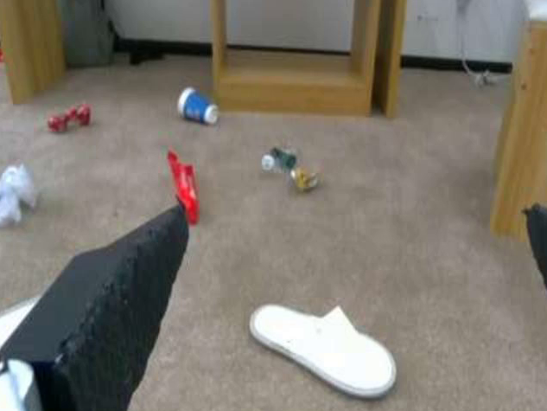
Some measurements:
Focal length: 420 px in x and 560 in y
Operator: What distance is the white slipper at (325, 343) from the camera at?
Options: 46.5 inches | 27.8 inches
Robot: 27.8 inches
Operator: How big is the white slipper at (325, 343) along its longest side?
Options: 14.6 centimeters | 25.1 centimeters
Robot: 25.1 centimeters
